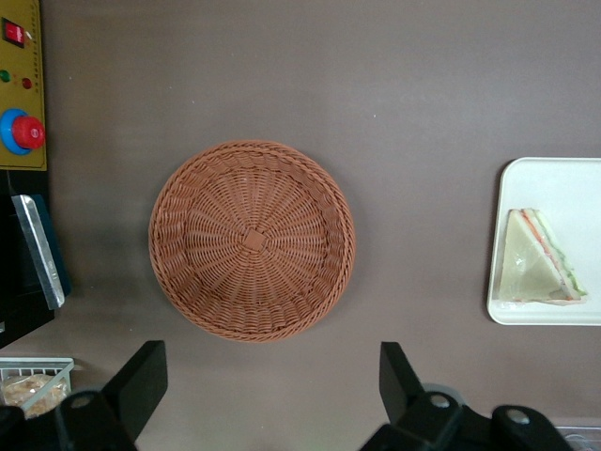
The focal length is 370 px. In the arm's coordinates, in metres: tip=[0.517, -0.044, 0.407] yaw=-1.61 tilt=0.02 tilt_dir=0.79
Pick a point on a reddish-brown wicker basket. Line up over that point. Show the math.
Reddish-brown wicker basket: pixel (252, 240)
Spot straight below the gripper: (297, 225)
Gap right in the image ≈ -0.068 m
Gap up in the image ≈ -0.021 m
Image right, in the arm's axes = (cos(yaw), sin(yaw)) = (cos(-1.61), sin(-1.61)) = (-0.039, -0.999)
Image up, in the arm's axes = (-sin(yaw), cos(yaw)) = (0.999, -0.039)
Move = gap right · image right + gap up · image up = -0.068 · (-0.039, -0.999) + (-0.021) · (0.999, -0.039) = (-0.018, 0.069) m
New position = tip + move = (0.517, -0.044) + (-0.018, 0.069) = (0.499, 0.025) m
Length of the move = √((-0.018)² + 0.069²) = 0.071 m
Lined up before moving (within 0.02 m)? 0.071 ≥ 0.02, so no
